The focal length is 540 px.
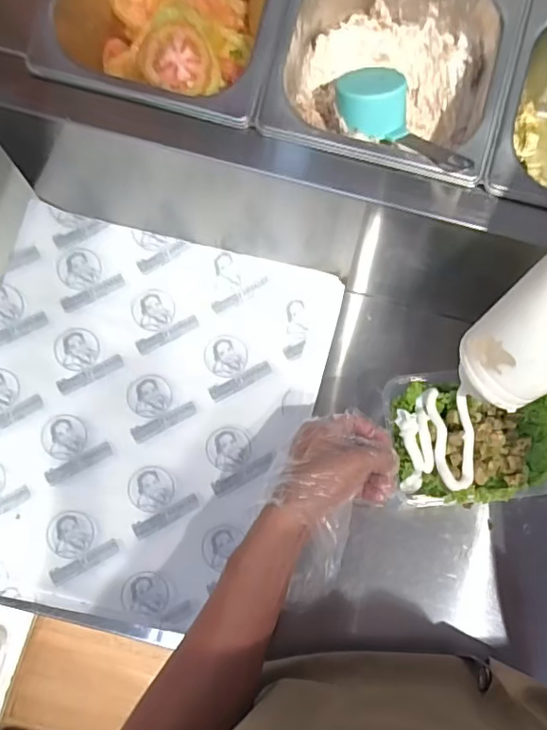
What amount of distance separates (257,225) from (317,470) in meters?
0.282

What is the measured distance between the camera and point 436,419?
45.3cm

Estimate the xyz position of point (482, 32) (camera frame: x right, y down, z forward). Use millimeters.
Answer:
(170, -256, 478)

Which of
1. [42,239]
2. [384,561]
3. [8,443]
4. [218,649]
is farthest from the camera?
[42,239]

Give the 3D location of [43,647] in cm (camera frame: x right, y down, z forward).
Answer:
(-53.9, 66.9, 122.3)

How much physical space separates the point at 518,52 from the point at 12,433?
20.77 inches

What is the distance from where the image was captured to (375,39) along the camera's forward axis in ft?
1.674

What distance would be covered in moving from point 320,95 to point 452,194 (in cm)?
14.6

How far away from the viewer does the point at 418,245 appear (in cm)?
57.6

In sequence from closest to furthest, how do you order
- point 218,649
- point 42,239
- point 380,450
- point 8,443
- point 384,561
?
point 218,649
point 380,450
point 384,561
point 8,443
point 42,239

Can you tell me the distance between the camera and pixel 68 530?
492mm

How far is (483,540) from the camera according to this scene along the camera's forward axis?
47.2 centimetres

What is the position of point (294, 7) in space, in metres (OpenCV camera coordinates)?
(0.020, -0.258, 0.468)

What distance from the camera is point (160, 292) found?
1.870 feet

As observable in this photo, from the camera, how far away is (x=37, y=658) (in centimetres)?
121.1

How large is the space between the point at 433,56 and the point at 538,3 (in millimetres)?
85

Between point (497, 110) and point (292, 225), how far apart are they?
213 millimetres

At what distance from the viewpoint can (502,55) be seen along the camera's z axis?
0.450m

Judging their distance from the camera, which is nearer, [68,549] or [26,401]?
[68,549]

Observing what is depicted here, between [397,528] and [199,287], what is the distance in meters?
0.303

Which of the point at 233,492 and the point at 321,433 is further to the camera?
the point at 233,492

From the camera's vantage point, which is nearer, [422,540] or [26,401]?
[422,540]

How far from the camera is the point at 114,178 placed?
62.2cm
